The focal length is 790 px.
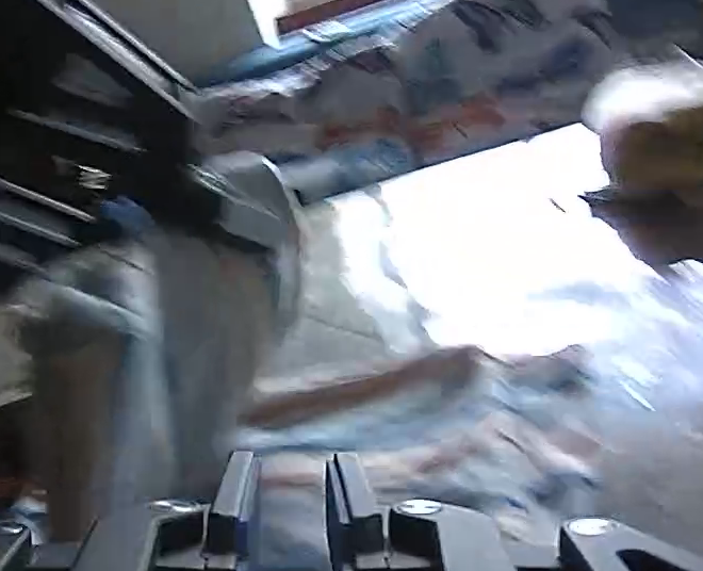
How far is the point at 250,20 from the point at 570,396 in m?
2.055

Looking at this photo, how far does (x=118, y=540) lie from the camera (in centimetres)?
8.5

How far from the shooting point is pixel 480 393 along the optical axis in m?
0.326

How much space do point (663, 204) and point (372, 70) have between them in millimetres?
1587

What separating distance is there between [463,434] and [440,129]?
1.652m

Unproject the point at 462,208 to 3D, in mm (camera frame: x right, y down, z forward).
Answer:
(78, -53, 548)

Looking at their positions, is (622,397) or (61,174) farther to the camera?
(622,397)

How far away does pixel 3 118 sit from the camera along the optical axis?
0.601 feet

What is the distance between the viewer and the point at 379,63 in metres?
1.933

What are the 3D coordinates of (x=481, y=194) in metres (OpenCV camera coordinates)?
(0.093, -0.064, 0.558)

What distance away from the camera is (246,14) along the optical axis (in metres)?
2.151

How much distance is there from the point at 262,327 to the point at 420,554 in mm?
164

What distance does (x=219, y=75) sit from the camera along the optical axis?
217.4 cm

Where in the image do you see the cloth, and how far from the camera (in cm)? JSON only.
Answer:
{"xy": [203, 331], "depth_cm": 23.1}

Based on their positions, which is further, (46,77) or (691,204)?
(691,204)

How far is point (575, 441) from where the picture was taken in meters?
0.275

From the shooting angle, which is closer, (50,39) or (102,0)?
(50,39)

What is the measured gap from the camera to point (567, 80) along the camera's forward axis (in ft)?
6.000
